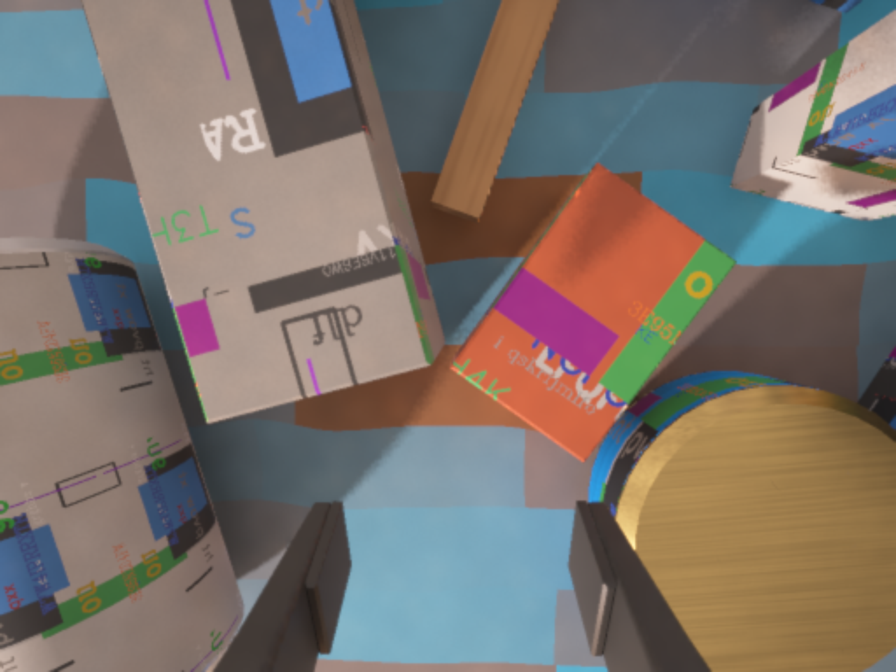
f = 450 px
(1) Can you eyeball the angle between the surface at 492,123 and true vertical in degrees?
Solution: 90
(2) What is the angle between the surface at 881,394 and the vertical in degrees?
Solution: 0
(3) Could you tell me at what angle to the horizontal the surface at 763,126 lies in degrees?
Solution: 90
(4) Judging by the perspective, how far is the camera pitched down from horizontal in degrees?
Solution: 85
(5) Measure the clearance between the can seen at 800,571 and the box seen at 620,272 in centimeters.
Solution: 0.9
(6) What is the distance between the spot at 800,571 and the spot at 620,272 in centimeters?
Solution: 9.0
